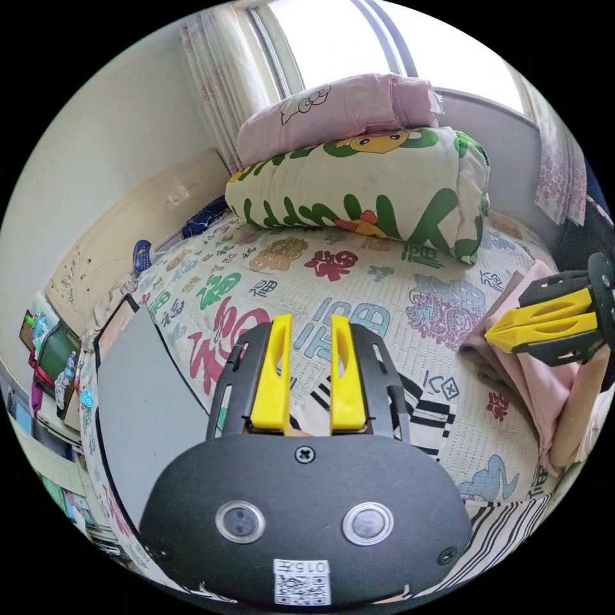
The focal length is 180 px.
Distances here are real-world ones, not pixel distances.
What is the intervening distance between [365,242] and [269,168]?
1.729ft

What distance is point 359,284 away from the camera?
541mm

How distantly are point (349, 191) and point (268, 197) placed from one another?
1.292 ft

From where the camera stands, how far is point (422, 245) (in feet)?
1.879

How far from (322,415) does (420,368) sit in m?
0.260

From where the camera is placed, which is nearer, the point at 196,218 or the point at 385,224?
the point at 385,224

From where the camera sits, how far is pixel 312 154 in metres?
0.495

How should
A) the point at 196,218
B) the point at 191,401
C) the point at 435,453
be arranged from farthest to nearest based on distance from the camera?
the point at 196,218, the point at 191,401, the point at 435,453

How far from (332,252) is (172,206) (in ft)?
6.454

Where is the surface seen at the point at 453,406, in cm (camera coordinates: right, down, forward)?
(33.9, 21.7, 30.6)

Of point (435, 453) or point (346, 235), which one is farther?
point (346, 235)

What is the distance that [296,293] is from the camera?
0.572 meters

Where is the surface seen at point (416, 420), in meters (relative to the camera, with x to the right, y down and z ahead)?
(0.238, 0.238, 0.318)

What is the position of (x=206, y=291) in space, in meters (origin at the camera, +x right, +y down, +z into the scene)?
(-0.436, -0.097, 0.685)

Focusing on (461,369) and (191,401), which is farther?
(191,401)

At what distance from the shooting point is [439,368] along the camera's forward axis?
363 mm

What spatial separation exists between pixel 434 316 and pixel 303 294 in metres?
0.393

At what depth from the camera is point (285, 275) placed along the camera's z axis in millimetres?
624

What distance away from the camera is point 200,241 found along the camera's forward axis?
95.8 centimetres

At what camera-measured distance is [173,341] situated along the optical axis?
58.7 cm

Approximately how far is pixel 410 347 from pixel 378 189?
465 mm

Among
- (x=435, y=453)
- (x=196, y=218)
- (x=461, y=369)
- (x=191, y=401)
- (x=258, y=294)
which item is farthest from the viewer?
(x=196, y=218)

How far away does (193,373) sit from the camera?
493 millimetres
